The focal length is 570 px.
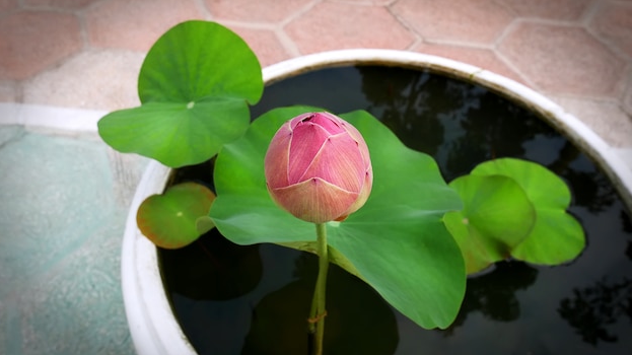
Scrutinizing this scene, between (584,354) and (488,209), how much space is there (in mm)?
193

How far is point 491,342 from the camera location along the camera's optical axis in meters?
0.66

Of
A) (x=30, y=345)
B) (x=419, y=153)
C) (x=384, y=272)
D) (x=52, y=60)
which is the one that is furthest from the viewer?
(x=52, y=60)

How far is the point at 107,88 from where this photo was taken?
1.27 m

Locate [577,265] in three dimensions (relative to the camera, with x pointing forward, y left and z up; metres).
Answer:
(0.72, -0.33, -0.11)

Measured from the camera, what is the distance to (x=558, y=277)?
2.32 ft

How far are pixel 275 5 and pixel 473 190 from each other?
0.96 meters

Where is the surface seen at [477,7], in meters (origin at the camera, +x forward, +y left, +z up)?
(1.53, -0.44, 0.46)

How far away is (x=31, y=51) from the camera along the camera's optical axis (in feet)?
4.38

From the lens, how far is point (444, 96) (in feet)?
2.76

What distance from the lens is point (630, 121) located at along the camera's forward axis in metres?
1.27

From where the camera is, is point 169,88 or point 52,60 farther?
point 52,60

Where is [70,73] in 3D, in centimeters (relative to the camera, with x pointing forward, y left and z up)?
(129, 56, 24)

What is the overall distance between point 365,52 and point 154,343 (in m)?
0.49

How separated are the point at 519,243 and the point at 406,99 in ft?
0.92

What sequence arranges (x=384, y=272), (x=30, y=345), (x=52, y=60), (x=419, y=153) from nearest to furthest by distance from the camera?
1. (x=384, y=272)
2. (x=419, y=153)
3. (x=30, y=345)
4. (x=52, y=60)

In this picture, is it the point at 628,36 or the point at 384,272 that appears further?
the point at 628,36

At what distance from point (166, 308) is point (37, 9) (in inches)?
47.0

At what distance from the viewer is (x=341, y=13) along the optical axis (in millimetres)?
1482

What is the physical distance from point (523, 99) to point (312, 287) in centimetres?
38

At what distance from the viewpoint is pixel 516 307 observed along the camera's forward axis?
0.69m

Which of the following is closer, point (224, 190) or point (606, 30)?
point (224, 190)

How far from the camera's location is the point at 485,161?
0.79m
